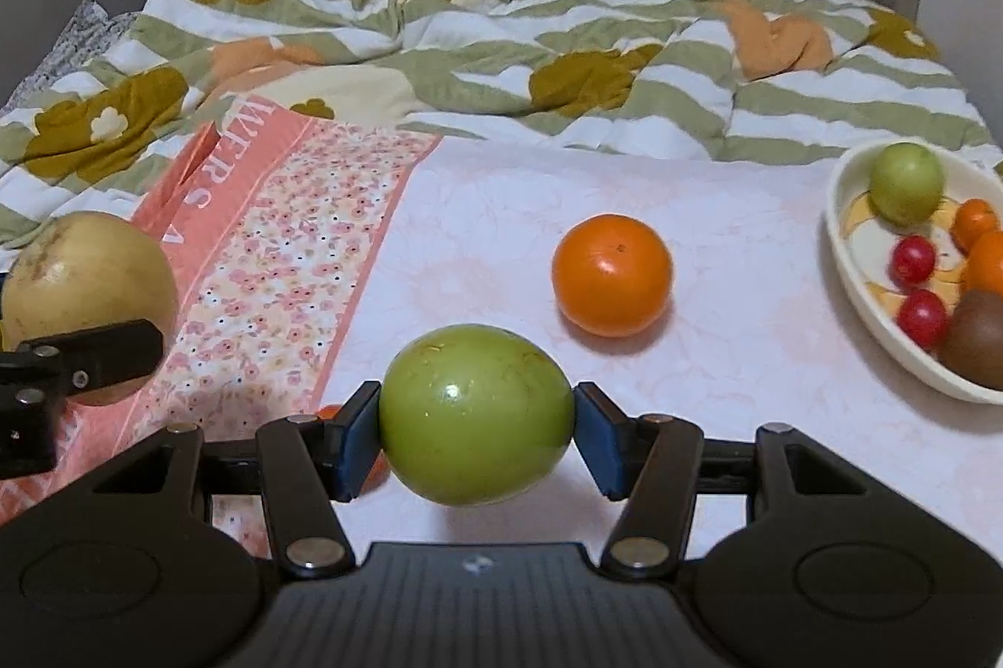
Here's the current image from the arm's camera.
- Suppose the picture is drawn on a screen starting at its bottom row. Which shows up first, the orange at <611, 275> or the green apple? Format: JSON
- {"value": "the green apple"}
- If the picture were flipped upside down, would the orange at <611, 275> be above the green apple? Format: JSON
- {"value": "no"}
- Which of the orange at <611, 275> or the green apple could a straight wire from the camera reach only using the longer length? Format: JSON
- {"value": "the orange"}
